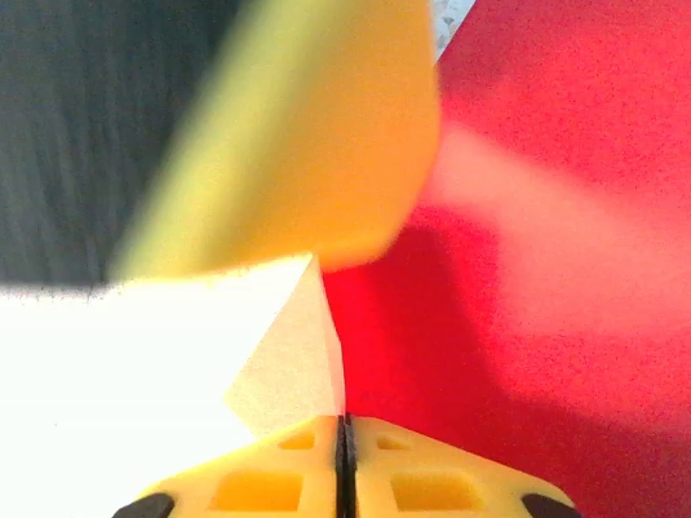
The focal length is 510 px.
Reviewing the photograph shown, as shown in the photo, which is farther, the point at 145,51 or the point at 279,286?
the point at 279,286

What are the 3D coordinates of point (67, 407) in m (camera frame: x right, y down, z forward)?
(-0.095, 0.051, 0.170)

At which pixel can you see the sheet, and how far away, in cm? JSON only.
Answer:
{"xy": [568, 262], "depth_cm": 10.3}

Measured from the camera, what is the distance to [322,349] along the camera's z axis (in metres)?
0.126

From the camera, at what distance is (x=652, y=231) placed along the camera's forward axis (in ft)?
0.315

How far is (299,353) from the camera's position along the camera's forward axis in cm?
12.9

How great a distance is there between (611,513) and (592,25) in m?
0.097

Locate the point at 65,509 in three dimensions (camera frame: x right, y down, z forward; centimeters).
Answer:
(-9.2, 8.2, 16.3)

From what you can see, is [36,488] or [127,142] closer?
[127,142]

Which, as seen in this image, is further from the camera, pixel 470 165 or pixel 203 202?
pixel 470 165

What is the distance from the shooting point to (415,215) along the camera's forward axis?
0.393 ft

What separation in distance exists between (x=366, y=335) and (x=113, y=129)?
96mm

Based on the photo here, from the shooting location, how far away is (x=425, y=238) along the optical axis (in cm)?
11.8

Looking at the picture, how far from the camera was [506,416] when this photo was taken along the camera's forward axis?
104 millimetres

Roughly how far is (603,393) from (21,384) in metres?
0.193

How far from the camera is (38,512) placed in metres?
0.170

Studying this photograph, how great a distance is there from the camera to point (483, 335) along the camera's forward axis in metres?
0.108
